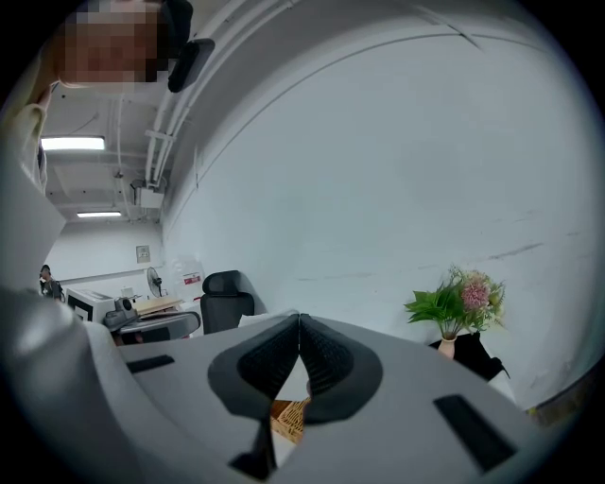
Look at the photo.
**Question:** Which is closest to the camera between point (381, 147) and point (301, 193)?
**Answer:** point (381, 147)

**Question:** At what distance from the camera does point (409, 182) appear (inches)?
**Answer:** ~15.0in

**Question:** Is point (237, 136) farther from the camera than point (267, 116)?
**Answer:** yes

